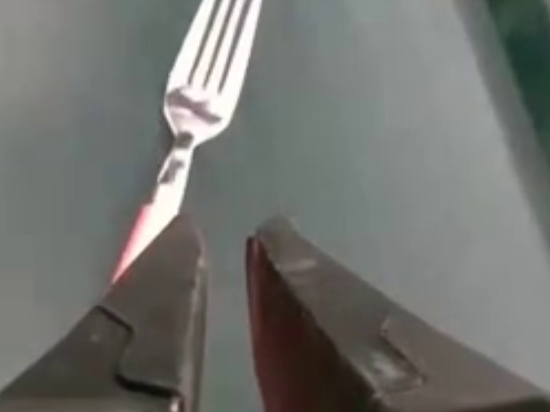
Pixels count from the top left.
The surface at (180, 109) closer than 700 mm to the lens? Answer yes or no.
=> yes
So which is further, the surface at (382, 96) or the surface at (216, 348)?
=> surface at (382, 96)
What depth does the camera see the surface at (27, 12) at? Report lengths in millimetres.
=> 280
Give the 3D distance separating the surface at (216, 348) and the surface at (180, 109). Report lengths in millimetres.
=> 92
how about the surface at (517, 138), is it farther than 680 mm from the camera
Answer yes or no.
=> no
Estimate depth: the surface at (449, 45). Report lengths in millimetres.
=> 317
